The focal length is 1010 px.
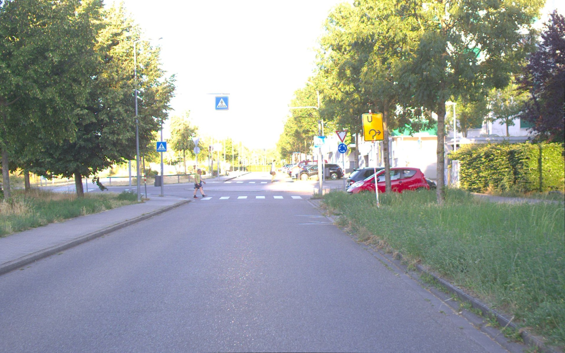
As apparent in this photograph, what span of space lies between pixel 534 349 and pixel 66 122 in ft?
73.1

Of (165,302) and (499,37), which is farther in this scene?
(499,37)

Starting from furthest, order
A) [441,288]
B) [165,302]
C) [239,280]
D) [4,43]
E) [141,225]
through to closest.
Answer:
1. [141,225]
2. [4,43]
3. [239,280]
4. [441,288]
5. [165,302]

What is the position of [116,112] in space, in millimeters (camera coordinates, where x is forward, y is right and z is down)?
(44486, -7230, -2635)

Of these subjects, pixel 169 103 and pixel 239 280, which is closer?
pixel 239 280

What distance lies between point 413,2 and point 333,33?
1367 centimetres

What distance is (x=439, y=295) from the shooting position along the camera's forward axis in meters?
12.2

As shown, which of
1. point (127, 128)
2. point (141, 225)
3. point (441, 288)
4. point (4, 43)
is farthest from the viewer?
point (127, 128)

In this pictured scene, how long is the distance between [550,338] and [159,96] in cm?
3922

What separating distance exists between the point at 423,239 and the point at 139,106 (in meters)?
31.1

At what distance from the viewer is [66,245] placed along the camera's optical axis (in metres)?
19.8

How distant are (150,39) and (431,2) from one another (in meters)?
23.7

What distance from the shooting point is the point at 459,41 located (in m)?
23.5

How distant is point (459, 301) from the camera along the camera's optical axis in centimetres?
1124

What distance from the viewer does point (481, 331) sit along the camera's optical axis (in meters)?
9.45

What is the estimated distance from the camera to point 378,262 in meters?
16.5

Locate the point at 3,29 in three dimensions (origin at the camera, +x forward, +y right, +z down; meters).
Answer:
(25.43, -6.99, -3.58)

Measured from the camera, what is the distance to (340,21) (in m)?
38.4

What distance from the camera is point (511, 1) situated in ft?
87.8

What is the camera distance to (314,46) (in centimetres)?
3821

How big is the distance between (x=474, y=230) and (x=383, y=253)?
2521 mm

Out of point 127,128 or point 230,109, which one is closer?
point 127,128

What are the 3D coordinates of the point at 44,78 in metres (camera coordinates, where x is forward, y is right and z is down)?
(27.17, -6.36, -2.52)
